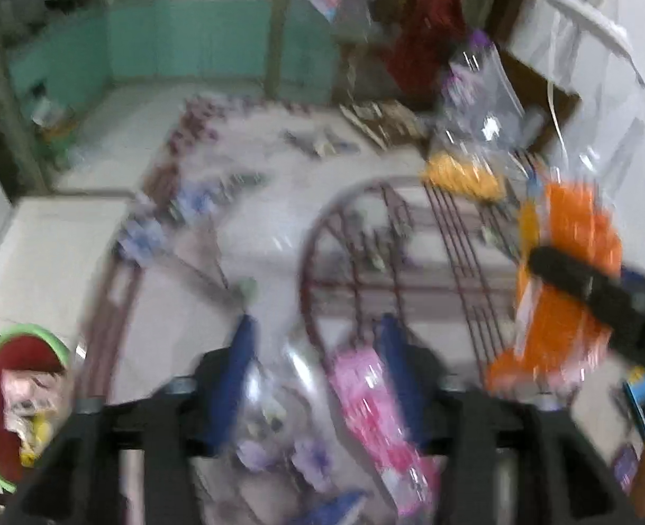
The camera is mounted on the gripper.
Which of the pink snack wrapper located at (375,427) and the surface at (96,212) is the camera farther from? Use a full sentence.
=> Looking at the pink snack wrapper located at (375,427) and the surface at (96,212), the one further back is the surface at (96,212).
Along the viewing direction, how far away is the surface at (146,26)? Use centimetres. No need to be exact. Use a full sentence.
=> In this image, the depth of the surface at (146,26) is roughly 170cm.
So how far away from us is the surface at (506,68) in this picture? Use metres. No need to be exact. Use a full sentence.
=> The camera is separated from the surface at (506,68) by 0.75m.
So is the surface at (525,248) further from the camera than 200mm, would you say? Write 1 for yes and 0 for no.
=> 0
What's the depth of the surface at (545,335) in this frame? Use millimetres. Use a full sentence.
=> The z-distance from the camera to the surface at (545,335) is 124mm.
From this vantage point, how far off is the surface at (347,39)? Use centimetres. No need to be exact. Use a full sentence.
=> The range from the camera to the surface at (347,39) is 88cm.
